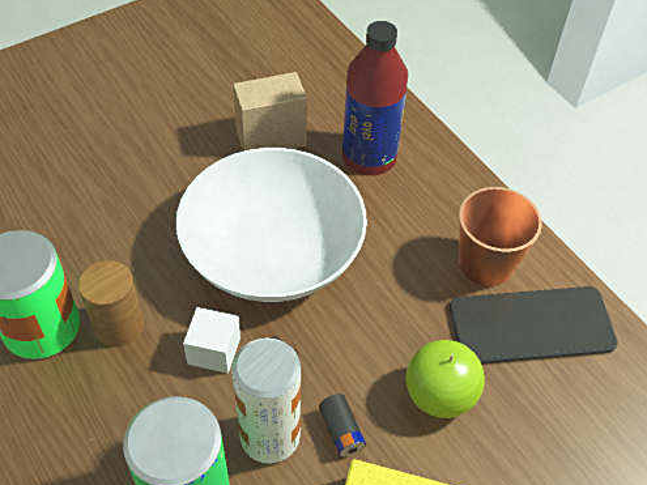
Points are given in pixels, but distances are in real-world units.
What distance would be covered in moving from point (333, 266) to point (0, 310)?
31.5 cm

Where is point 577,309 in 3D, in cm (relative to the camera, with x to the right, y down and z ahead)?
(25.1, 6.6, 85.8)

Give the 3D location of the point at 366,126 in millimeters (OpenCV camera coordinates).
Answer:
(45, -121, 906)

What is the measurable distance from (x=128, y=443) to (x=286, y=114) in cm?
42.3

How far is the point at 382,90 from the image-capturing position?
86.8cm

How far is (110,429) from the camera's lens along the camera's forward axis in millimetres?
777

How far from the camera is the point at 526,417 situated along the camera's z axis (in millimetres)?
795

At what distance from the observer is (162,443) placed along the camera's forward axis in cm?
65.3

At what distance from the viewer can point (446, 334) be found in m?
0.846

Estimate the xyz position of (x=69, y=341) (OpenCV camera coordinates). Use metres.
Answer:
(-0.241, 0.094, 0.822)

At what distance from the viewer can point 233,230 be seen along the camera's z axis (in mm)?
909

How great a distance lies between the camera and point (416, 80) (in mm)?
2313

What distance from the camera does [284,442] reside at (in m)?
0.730

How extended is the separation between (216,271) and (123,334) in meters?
0.111

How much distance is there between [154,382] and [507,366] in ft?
1.095

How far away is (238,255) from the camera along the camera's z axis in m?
0.891
